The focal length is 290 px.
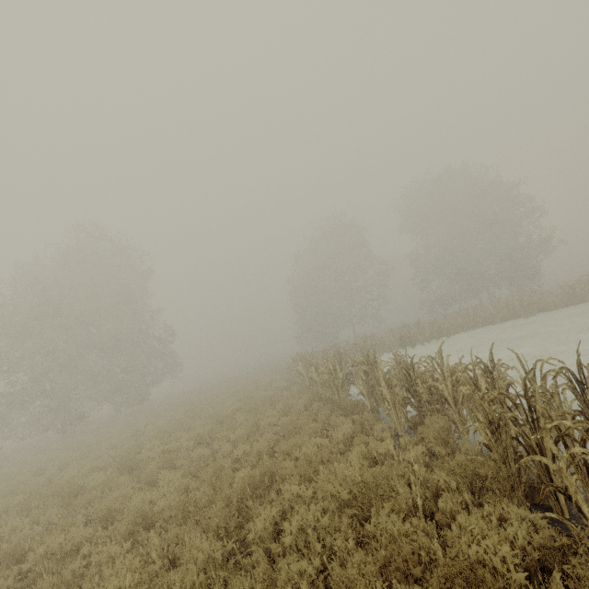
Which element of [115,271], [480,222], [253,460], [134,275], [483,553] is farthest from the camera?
[480,222]

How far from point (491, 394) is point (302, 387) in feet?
33.9

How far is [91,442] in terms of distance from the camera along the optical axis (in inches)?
637

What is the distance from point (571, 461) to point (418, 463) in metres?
3.08

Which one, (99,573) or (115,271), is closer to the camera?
(99,573)

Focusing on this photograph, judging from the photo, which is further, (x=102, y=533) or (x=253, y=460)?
(x=253, y=460)

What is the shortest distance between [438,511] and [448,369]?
3.55 metres

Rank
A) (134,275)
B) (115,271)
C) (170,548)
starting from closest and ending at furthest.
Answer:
1. (170,548)
2. (115,271)
3. (134,275)

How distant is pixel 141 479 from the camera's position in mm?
7730

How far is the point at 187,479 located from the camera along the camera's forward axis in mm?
6812

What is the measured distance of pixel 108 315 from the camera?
25.8 metres

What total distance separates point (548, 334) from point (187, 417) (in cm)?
2003

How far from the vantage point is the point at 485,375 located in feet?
19.6

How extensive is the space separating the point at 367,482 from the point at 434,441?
5.72 feet

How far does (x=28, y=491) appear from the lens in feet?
28.9

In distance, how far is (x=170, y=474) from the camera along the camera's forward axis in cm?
714

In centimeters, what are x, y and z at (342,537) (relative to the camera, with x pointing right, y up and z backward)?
(61, -304, -369)

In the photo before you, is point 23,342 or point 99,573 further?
point 23,342

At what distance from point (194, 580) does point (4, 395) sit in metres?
24.3

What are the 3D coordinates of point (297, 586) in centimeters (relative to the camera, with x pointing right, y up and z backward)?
(3, -317, -320)
